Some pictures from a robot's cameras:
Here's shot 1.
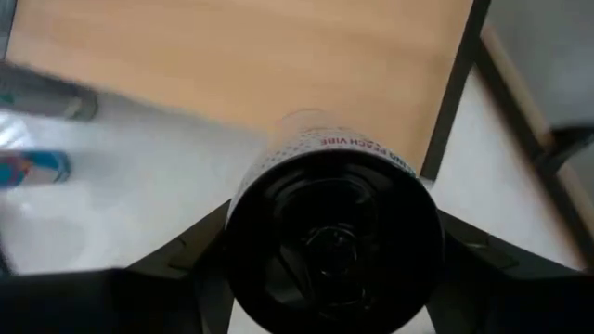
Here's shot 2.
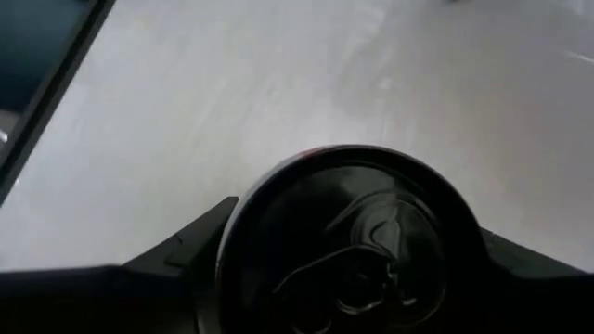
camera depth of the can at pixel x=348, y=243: 3.0 inches.
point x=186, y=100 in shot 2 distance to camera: 9.7 inches.
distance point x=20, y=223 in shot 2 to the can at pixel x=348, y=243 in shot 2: 9.9 inches.
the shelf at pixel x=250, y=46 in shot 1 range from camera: 10.3 inches.
